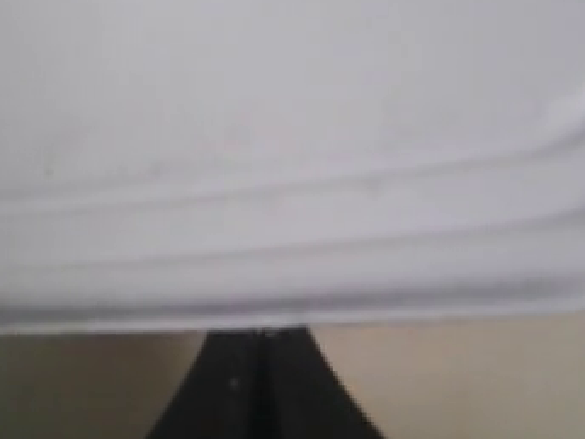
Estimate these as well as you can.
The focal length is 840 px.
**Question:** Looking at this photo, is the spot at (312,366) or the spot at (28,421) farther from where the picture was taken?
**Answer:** the spot at (28,421)

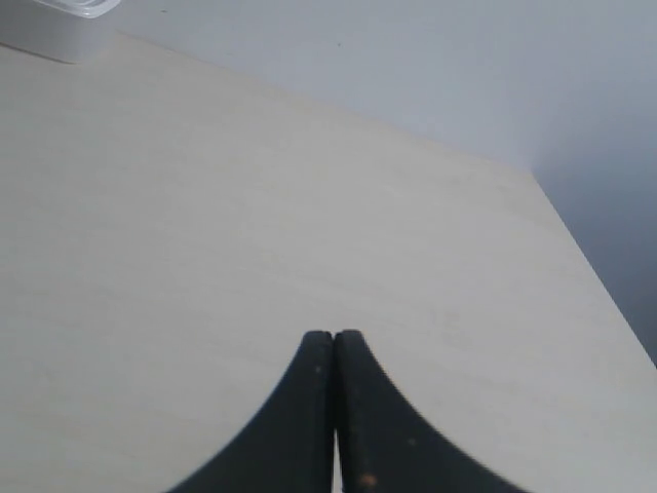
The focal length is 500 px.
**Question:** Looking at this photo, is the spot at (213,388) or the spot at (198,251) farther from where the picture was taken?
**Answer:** the spot at (198,251)

